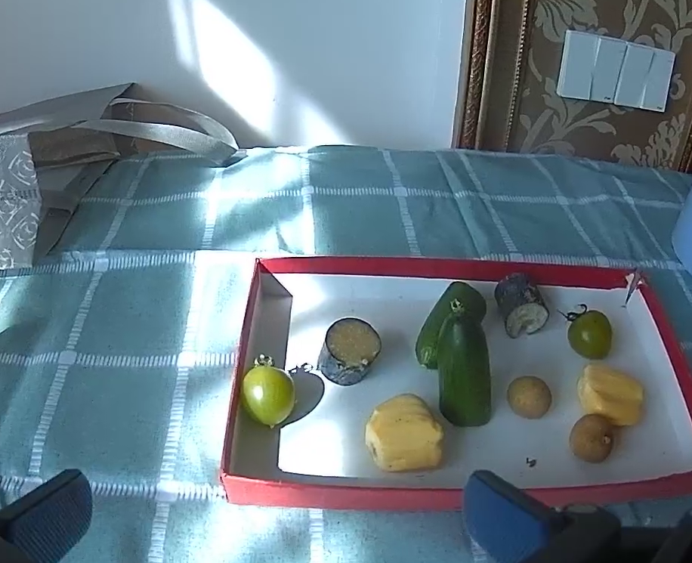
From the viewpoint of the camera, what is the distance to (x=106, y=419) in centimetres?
33.5

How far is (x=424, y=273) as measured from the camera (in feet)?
1.396

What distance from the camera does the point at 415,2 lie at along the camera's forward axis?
0.654 meters

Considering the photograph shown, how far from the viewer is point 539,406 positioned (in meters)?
0.345

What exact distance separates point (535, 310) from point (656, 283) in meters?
0.177

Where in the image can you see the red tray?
(463, 495)

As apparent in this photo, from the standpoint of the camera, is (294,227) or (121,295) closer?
(121,295)

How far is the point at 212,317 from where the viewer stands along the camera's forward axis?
41.0 cm

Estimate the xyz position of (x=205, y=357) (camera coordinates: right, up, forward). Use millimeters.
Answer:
(-98, -52, 381)

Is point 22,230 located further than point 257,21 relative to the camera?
No

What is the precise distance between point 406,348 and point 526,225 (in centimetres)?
21.0

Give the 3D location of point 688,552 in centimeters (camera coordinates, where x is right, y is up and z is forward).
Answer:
(6.0, -4.3, 7.4)

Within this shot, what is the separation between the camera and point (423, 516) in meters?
0.297

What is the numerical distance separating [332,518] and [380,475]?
0.040 meters

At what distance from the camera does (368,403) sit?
356mm

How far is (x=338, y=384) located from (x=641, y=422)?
218mm

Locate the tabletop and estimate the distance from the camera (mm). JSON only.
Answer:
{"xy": [115, 388], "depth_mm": 356}

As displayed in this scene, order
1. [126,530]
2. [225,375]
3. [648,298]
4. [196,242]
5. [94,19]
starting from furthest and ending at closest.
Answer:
[94,19] → [196,242] → [648,298] → [225,375] → [126,530]

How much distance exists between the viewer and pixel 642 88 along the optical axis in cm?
64.8
